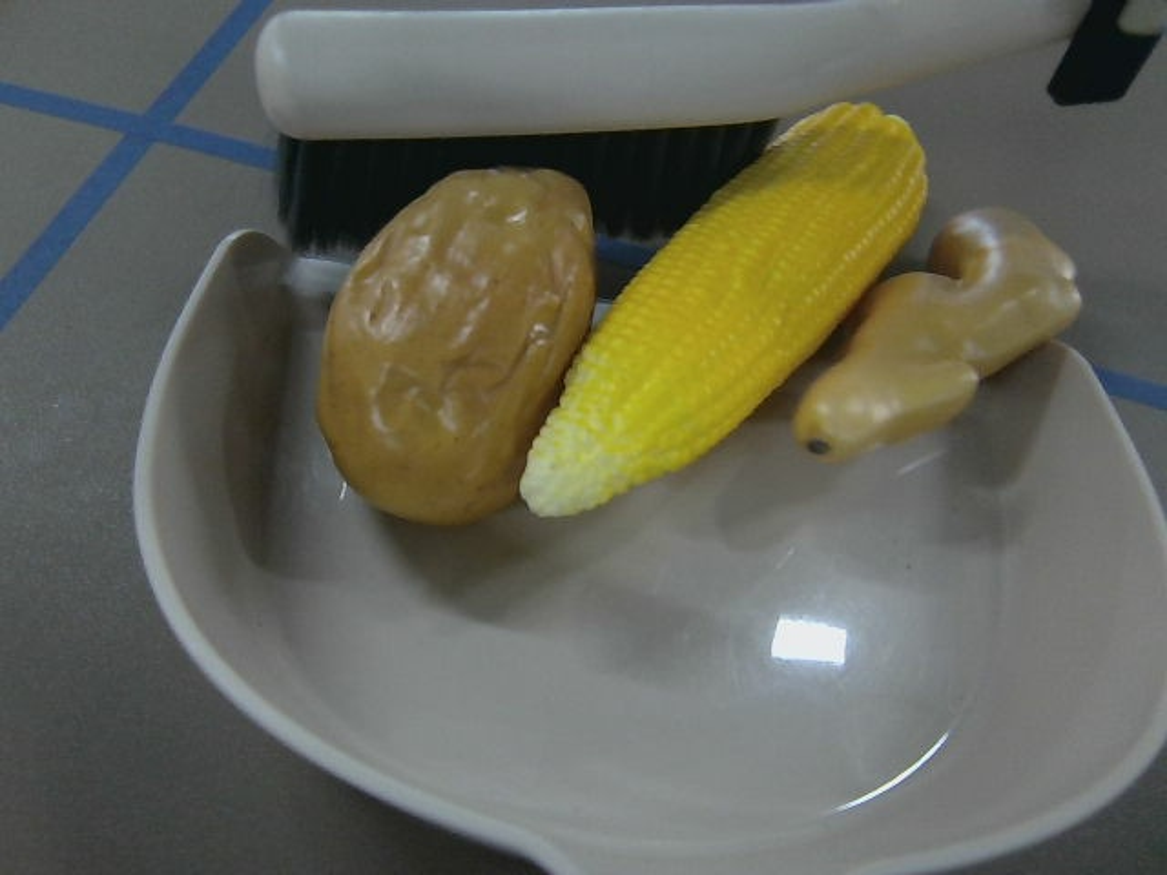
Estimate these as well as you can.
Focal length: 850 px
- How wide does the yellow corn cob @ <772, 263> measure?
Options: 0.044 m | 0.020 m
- 0.044 m
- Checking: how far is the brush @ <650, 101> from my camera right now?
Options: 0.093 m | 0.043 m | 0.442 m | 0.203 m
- 0.203 m
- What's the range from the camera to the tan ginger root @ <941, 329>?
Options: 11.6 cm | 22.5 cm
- 22.5 cm
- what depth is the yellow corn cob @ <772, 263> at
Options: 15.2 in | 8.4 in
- 8.4 in
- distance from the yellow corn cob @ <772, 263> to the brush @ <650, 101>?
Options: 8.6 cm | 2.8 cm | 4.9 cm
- 4.9 cm
